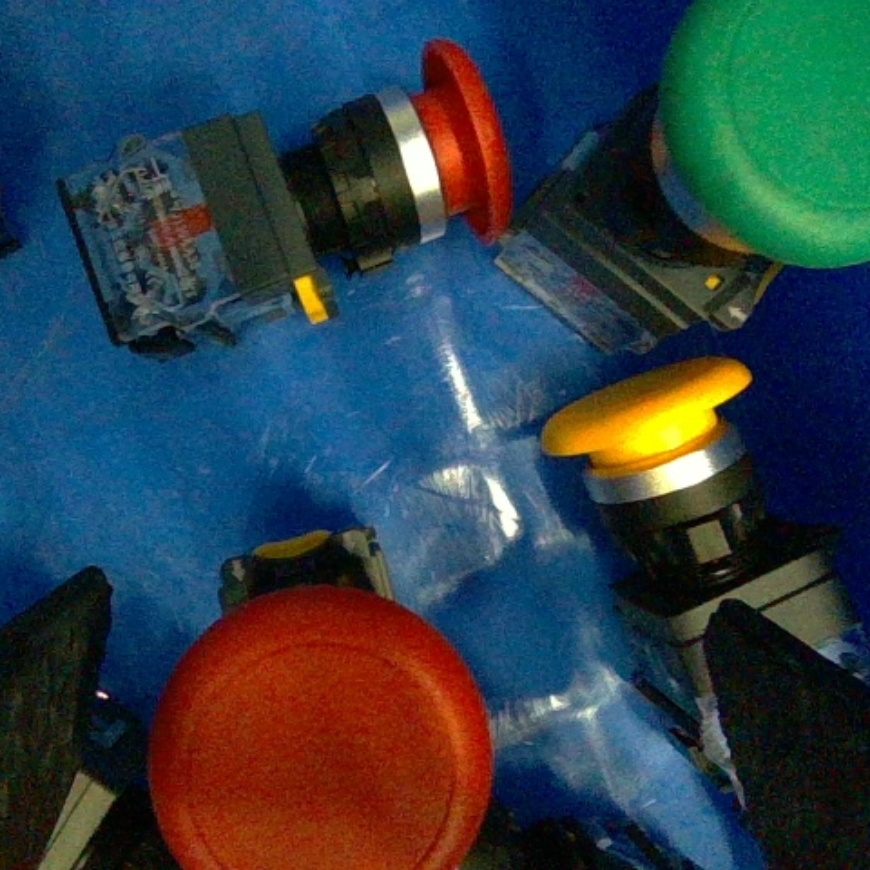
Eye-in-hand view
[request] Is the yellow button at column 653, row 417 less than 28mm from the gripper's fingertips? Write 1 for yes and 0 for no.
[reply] 0
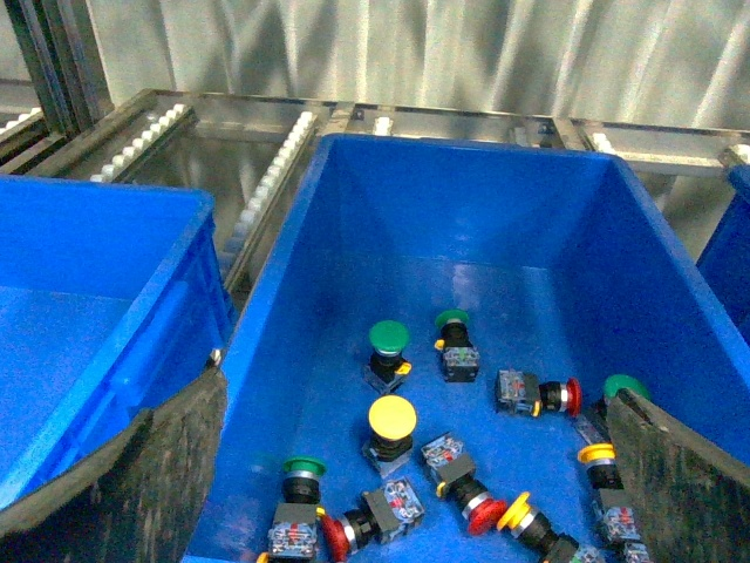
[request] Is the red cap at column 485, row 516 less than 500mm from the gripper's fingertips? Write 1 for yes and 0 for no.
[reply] 1
